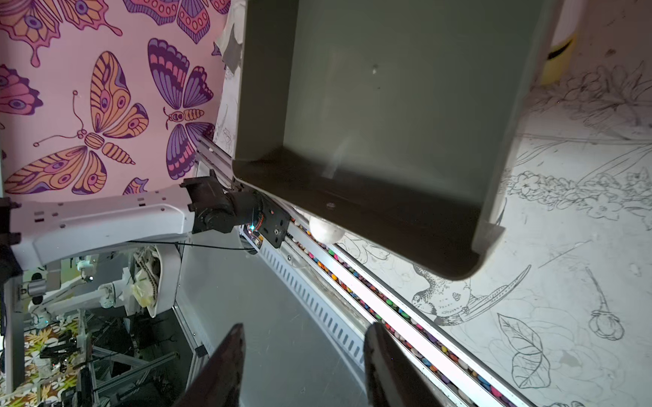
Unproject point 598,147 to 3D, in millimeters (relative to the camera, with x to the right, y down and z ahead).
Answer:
(227, -44, 229)

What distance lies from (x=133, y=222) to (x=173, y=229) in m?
0.053

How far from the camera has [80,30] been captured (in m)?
0.432

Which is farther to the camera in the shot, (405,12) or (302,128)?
(302,128)

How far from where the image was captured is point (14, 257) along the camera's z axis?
0.242 m

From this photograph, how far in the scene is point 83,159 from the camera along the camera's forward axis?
0.522 meters

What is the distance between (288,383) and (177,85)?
2.200 ft

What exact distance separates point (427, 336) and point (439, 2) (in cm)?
32.4

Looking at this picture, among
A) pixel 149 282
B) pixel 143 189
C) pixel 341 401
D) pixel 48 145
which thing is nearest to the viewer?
pixel 341 401

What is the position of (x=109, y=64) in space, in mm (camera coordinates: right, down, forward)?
(-451, -270, 483)

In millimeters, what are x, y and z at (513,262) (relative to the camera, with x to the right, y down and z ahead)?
(186, 54, 269)

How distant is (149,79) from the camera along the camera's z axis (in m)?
0.544

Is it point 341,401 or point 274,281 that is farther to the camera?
point 274,281

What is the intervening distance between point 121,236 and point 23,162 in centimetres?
38.3

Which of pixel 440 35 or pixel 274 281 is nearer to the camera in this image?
pixel 440 35

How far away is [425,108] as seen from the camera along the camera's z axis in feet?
0.558

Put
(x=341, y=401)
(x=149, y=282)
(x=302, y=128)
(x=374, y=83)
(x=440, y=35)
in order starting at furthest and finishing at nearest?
(x=149, y=282), (x=341, y=401), (x=302, y=128), (x=374, y=83), (x=440, y=35)

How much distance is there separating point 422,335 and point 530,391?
0.334ft

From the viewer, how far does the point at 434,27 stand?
16.1cm

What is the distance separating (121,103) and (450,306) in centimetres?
71.6

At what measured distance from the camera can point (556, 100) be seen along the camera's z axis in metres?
0.242

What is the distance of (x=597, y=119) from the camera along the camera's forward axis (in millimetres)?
228

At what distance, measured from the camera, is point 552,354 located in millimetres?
257
